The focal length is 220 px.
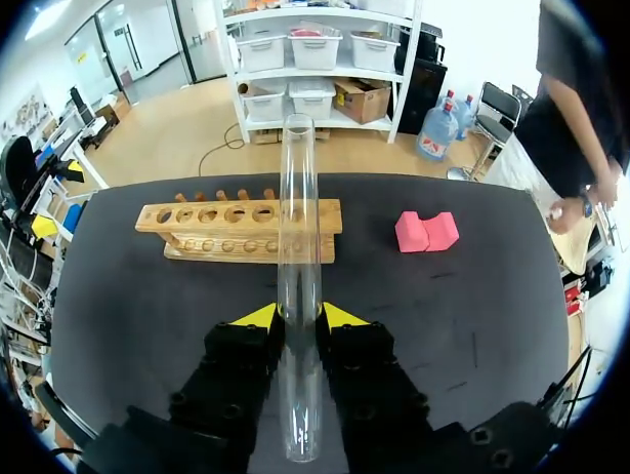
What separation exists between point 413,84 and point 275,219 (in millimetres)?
1666

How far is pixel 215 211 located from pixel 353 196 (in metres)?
0.203

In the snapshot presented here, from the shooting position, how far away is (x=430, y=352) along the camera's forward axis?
216 mm

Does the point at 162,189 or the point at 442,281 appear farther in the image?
the point at 162,189

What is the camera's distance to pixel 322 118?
1373mm

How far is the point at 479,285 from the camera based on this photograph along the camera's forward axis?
10.04 inches

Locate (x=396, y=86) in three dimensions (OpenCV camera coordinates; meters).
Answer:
(0.627, -1.106, 1.244)

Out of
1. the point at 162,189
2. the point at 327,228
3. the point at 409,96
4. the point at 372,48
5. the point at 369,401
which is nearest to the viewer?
the point at 369,401

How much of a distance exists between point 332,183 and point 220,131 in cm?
176.5

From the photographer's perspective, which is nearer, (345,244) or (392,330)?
(392,330)

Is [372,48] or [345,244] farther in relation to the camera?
[372,48]

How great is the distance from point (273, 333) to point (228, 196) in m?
0.284

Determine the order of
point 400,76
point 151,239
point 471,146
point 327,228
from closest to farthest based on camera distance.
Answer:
1. point 327,228
2. point 151,239
3. point 400,76
4. point 471,146

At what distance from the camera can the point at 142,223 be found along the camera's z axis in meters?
0.197

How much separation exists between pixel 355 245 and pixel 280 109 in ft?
4.552

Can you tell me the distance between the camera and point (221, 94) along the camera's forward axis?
2010mm

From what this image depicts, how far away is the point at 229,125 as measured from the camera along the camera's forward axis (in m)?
1.670

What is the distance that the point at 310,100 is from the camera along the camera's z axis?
4.018 ft

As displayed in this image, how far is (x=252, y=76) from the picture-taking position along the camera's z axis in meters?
1.022

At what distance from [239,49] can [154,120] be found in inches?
74.90

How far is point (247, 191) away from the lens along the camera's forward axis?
0.327 m

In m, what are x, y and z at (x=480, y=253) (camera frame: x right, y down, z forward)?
(0.274, 0.032, 0.280)

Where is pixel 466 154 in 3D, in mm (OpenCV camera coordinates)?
(1438, -749, 1560)
